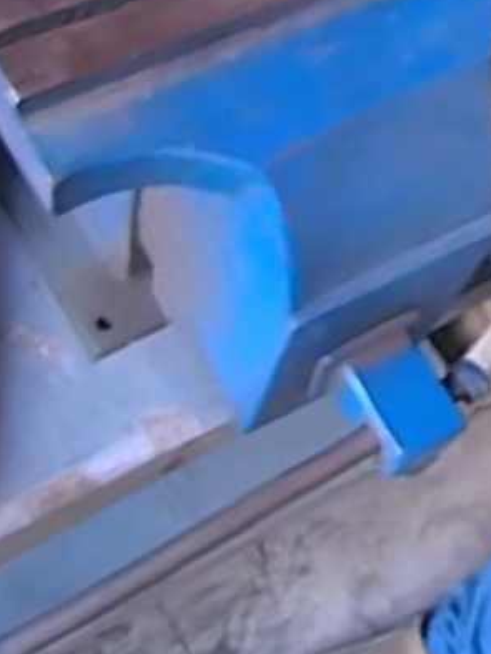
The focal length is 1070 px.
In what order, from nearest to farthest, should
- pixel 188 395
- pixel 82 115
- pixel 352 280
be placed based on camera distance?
pixel 82 115
pixel 352 280
pixel 188 395

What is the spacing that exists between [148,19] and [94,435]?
0.268 meters

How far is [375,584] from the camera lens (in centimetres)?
112.3

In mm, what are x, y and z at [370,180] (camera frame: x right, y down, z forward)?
(50, -59, 430)

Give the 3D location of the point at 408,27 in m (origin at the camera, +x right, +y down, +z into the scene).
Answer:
(0.066, -0.122, 0.430)

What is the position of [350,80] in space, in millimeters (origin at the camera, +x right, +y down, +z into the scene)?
(41, -96, 413)

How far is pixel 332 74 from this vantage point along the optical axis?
1.355 feet

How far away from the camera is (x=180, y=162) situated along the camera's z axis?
0.398m

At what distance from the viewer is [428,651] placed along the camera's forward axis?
1.021 metres

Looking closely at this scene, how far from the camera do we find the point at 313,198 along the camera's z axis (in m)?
0.414

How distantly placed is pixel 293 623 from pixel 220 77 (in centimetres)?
79.1

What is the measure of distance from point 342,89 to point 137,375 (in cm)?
25.3

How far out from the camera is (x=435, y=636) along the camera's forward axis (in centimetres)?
101.5

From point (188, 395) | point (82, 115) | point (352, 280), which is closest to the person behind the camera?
point (82, 115)

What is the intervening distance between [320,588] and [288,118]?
79.0cm

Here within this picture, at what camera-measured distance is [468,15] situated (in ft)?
1.443

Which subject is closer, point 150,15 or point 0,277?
point 150,15

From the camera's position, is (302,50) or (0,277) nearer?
(302,50)

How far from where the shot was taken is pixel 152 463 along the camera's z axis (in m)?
0.598

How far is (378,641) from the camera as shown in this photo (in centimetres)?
104.4

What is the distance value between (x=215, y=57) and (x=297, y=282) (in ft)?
0.310

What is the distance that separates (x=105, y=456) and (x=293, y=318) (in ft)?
0.617

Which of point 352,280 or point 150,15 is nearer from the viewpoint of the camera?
point 150,15
